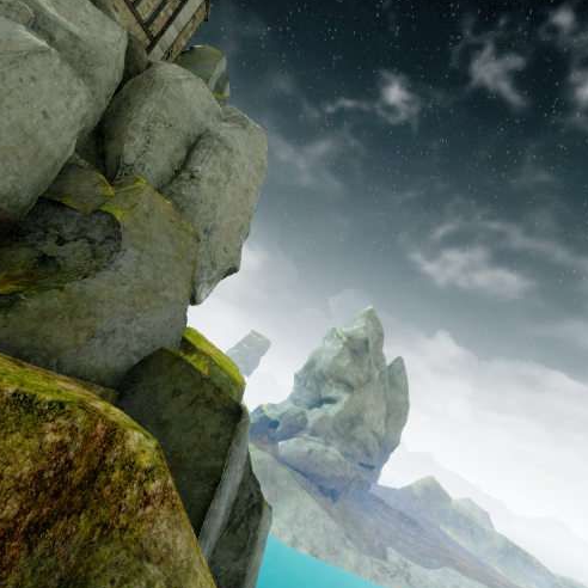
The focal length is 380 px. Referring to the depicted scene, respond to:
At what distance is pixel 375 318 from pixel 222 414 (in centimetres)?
6041

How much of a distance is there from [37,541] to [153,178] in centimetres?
1385

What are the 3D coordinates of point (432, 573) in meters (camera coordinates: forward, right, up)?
(41.07, 14.65, -29.35)

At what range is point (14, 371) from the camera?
7588 mm

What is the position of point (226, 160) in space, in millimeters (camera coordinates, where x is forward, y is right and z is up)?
(18889, -3325, 6657)

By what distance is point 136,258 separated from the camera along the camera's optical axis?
12.0 meters

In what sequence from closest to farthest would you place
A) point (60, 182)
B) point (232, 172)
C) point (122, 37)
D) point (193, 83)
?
point (60, 182) → point (122, 37) → point (193, 83) → point (232, 172)

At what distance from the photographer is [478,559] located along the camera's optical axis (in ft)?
188

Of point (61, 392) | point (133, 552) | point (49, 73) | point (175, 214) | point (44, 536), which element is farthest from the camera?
point (175, 214)

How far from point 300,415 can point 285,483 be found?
10.2 meters

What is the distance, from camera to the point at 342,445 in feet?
171

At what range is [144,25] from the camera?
20.0 meters

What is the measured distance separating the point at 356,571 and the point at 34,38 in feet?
151

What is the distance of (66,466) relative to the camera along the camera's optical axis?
625cm

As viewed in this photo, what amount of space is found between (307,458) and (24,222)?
43461mm

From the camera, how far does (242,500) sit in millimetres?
12226

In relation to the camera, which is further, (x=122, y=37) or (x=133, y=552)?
(x=122, y=37)

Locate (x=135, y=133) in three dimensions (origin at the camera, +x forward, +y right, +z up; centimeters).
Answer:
(1559, -644, 659)

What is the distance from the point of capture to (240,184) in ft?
66.6

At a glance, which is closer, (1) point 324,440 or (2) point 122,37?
(2) point 122,37

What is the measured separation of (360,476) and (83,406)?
162ft

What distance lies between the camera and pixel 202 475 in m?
10.1
